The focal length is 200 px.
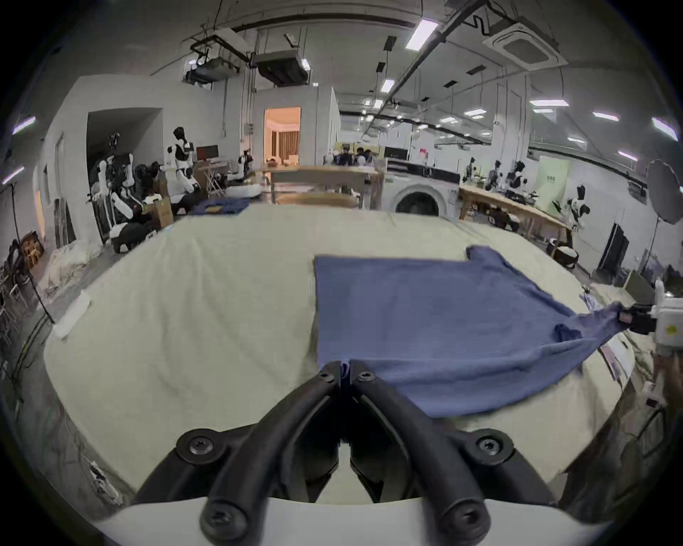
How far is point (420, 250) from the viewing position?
0.595 metres

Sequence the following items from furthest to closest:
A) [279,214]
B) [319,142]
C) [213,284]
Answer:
[319,142], [279,214], [213,284]

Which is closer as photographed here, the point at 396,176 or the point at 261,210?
the point at 261,210

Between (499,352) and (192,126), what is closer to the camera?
(499,352)

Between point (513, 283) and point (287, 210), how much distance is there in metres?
0.909

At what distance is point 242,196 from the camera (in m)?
3.224

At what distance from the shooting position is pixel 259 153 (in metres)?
5.210

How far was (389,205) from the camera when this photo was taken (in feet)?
4.546

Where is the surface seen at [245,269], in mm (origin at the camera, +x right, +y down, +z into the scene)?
(-218, -9, 430)

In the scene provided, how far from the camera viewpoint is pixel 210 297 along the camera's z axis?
34.2cm

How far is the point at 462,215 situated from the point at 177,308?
180.0cm

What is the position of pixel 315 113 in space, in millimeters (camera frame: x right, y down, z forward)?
(-757, -4655, 4665)

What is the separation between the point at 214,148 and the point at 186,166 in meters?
2.110

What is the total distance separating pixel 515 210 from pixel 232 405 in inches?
82.80

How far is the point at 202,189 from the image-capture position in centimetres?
275.9

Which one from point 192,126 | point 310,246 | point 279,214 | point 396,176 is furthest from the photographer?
point 192,126

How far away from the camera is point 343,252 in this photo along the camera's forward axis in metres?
0.539

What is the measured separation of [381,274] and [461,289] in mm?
198

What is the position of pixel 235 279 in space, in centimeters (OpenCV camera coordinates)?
(-22.7, 1.3, 39.6)

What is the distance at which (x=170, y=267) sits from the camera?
0.408 m

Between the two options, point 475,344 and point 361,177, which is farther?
point 361,177

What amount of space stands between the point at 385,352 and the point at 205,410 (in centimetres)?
25.9

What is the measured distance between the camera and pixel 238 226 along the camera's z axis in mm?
659
